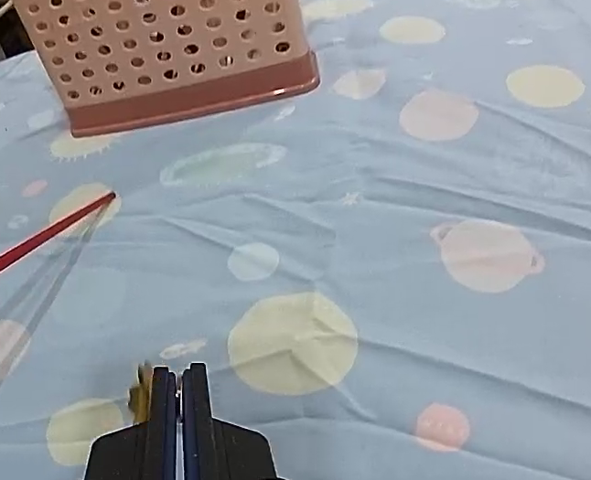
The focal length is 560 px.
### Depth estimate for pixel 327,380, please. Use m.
Approximately 0.214 m

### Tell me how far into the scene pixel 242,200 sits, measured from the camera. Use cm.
Approximately 30.0 cm

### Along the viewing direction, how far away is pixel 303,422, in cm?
Approximately 20.2 cm

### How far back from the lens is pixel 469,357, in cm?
Approximately 20.9 cm

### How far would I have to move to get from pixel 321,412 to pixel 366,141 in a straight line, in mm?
Approximately 167 mm

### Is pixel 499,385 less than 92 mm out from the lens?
No

